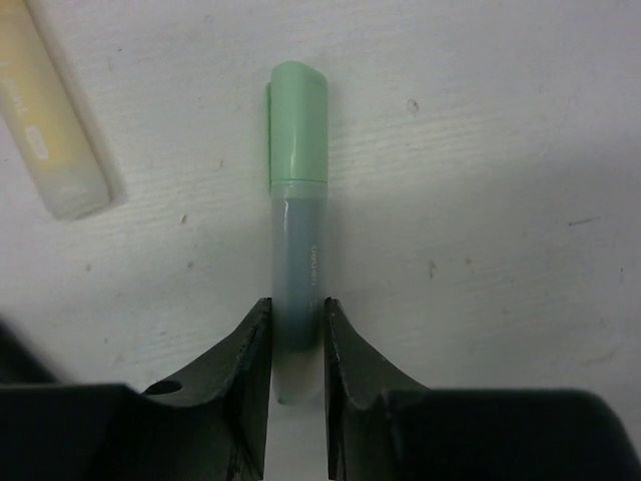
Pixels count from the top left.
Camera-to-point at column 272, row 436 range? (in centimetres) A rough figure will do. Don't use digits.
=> Sixteen centimetres
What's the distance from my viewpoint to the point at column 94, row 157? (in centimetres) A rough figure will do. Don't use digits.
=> Fifteen centimetres
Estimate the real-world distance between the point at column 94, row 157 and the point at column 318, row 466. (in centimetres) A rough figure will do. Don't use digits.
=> Sixteen centimetres
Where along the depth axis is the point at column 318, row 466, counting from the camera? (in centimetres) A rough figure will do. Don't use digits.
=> Sixteen centimetres
